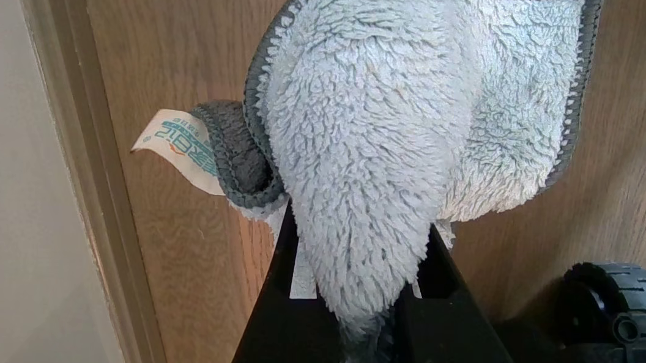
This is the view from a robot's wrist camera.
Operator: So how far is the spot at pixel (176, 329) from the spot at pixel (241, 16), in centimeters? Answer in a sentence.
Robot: It comes to 44.1 cm.
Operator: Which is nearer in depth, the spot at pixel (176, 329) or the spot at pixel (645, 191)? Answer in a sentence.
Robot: The spot at pixel (645, 191) is nearer.
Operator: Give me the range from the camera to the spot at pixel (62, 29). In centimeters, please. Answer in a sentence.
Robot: Its depth is about 38.0 cm.
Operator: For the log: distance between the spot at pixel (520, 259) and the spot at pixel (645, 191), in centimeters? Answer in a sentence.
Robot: That's roughly 16.5 cm.
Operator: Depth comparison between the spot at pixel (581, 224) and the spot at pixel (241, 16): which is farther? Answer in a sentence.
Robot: The spot at pixel (581, 224) is farther.
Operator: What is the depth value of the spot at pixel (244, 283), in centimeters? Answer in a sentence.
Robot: The depth is 54.6 cm.
